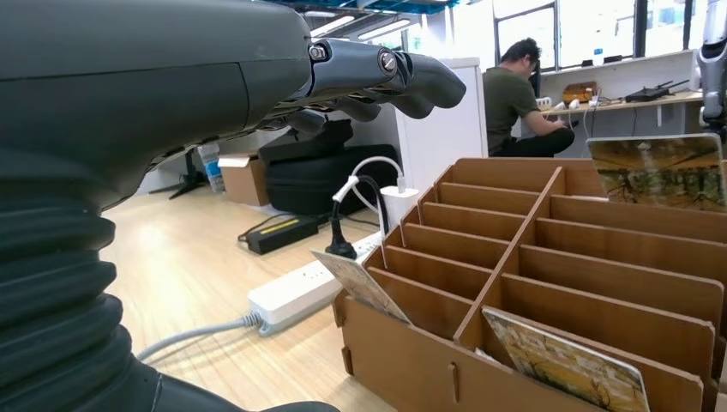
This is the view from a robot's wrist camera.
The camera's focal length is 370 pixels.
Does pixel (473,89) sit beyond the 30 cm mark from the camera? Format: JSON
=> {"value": true}
